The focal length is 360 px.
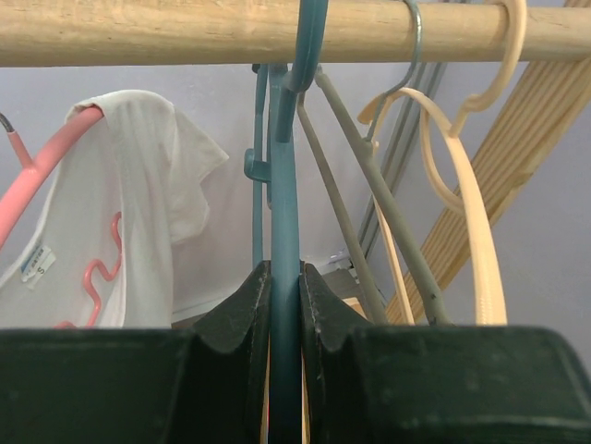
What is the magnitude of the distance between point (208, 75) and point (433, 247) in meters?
0.317

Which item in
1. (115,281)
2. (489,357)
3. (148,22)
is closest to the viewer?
(489,357)

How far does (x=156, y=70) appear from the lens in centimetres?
38.9

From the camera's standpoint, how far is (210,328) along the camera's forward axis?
0.258ft

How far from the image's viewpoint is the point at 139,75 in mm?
385

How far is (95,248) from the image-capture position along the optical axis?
0.816ft

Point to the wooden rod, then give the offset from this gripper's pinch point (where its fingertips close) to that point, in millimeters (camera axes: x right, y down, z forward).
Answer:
[186, 31], offset (-40, -97, -3)

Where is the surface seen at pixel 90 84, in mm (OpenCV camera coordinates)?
(-206, -146, 371)

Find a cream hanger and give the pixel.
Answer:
(471,232)

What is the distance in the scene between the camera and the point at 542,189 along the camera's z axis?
0.433 m

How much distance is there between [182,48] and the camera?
15.0 cm

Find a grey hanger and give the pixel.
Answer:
(380, 189)

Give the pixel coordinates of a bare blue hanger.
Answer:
(283, 185)

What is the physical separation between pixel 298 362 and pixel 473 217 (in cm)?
14.7

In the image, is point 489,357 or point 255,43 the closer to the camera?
point 489,357

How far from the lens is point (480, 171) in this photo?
311mm

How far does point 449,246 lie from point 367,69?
0.281 metres

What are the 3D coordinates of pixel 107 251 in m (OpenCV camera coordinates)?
(-0.133, 0.018, 0.261)

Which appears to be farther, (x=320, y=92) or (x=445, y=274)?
(x=320, y=92)

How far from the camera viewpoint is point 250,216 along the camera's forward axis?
0.605m

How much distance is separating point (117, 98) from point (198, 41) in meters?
0.127
